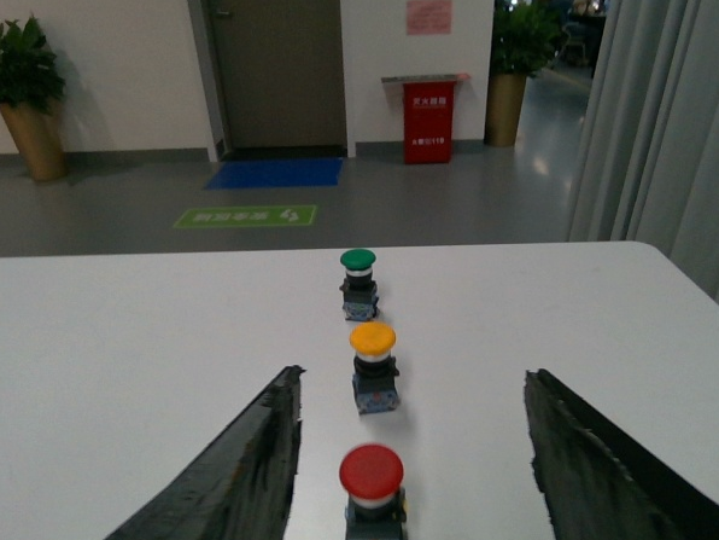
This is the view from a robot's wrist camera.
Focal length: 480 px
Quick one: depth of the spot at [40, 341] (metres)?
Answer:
0.538
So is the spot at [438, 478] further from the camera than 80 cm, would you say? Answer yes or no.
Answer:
No
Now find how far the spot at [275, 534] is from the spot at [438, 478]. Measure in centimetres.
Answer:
30.2
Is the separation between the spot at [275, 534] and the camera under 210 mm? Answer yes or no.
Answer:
Yes
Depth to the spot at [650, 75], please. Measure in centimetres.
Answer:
107.4
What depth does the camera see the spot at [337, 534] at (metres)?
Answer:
0.323
